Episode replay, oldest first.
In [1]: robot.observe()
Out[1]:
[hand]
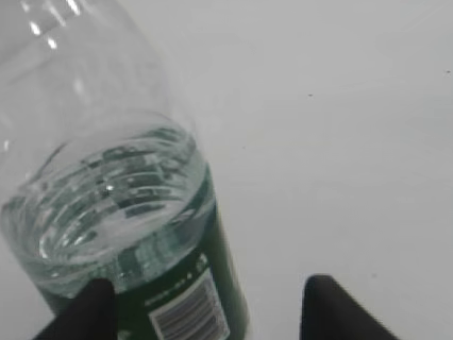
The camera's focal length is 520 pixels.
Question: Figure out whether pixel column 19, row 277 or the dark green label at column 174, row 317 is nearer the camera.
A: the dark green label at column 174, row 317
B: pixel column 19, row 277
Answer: A

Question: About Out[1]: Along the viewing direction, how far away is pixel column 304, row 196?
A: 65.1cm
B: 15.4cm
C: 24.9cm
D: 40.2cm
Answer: C

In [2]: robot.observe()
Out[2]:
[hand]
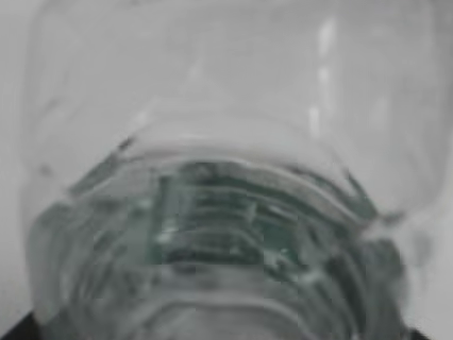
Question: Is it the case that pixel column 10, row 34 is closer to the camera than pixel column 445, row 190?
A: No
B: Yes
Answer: A

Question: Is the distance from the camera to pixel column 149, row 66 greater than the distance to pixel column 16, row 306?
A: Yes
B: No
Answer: A

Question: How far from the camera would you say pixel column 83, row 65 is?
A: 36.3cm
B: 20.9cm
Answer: A

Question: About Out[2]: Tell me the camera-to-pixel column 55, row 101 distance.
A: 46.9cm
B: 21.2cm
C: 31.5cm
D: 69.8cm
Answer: C

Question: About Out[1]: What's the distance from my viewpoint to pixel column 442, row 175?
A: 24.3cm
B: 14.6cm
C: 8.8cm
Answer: A

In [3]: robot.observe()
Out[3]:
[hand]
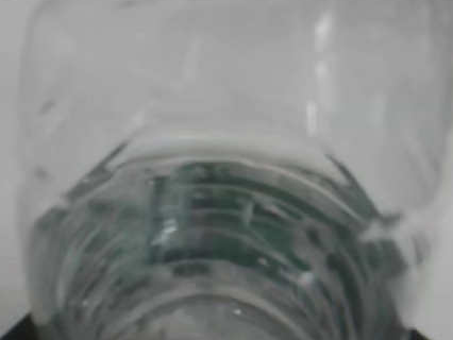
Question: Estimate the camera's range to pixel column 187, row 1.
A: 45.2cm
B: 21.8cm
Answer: A

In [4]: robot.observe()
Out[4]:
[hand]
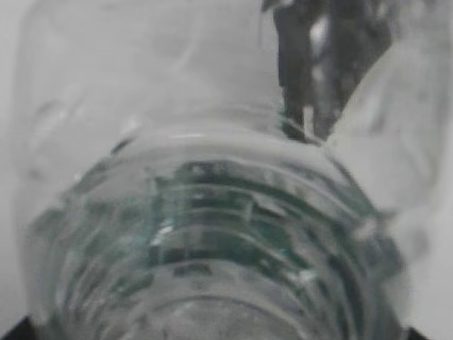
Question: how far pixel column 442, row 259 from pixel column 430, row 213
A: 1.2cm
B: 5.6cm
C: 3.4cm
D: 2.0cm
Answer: C

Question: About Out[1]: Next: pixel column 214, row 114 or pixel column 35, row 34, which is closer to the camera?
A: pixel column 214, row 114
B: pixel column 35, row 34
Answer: A

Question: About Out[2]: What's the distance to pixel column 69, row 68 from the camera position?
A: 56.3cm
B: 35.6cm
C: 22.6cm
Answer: B

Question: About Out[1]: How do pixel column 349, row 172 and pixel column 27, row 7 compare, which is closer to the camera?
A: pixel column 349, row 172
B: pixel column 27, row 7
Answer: A

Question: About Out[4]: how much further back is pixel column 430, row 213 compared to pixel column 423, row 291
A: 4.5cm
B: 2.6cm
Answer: A

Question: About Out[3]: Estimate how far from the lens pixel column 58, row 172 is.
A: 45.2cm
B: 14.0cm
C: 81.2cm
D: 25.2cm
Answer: D

